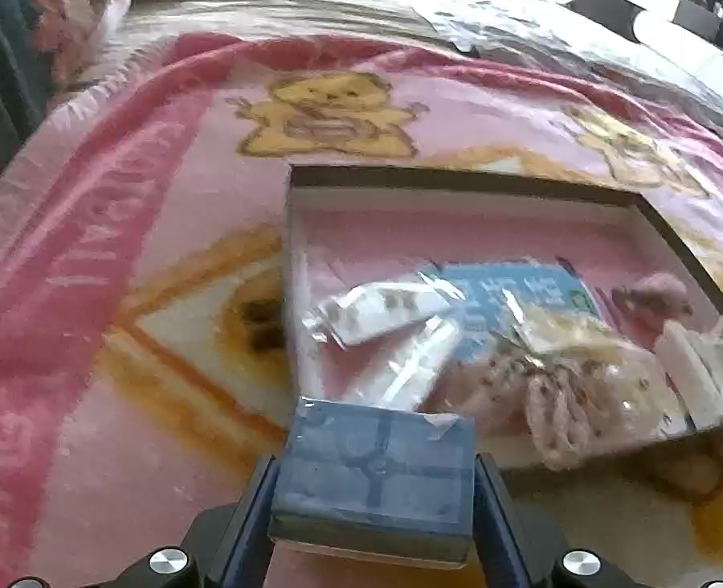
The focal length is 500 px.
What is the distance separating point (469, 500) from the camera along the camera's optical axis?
0.302ft

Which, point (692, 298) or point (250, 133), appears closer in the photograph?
point (692, 298)

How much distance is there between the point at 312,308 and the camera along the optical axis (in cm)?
28.0

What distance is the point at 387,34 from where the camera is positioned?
788 mm

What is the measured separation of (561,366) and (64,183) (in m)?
0.395

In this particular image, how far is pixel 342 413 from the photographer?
0.341 ft

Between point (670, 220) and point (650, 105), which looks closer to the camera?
point (670, 220)

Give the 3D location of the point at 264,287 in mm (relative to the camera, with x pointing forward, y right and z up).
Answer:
(298, -59, 4)

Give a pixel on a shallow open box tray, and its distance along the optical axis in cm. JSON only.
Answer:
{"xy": [452, 187], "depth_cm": 35.8}

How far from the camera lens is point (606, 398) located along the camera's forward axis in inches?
8.92

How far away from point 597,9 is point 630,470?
9.218ft

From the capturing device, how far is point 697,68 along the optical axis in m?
1.564

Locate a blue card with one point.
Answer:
[521, 298]

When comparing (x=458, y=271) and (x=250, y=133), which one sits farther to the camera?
(x=250, y=133)

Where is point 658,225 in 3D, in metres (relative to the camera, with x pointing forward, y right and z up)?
(0.361, 0.248, 0.064)

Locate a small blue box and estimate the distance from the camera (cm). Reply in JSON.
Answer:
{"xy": [373, 482], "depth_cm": 9.4}

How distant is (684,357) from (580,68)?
2.259 ft

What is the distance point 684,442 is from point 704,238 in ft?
1.037

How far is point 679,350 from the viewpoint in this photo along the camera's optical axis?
0.867ft

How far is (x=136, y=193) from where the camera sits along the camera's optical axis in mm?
359

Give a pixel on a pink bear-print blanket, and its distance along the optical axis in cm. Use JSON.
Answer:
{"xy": [91, 335], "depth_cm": 25.9}
